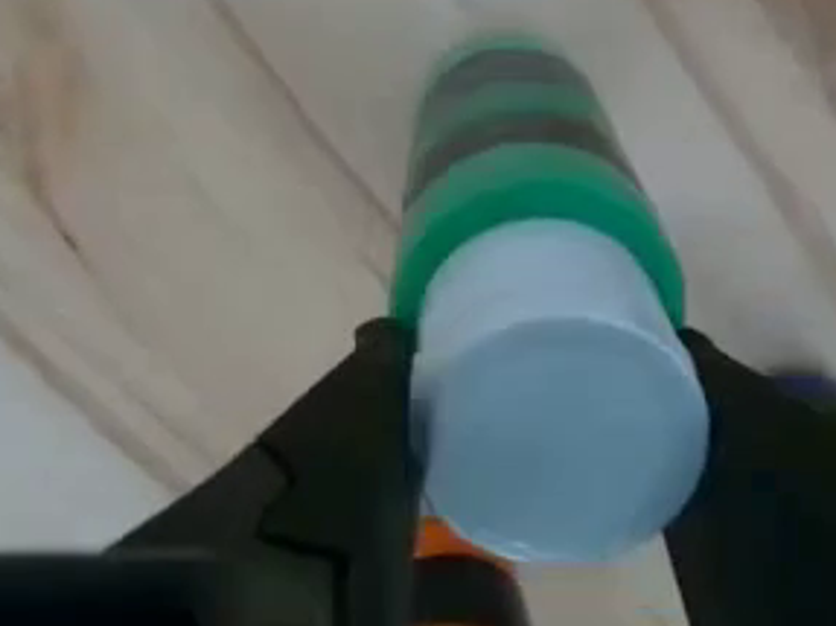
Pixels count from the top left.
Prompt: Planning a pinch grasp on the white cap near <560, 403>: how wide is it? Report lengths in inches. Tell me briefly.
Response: Close to 1.0 in.

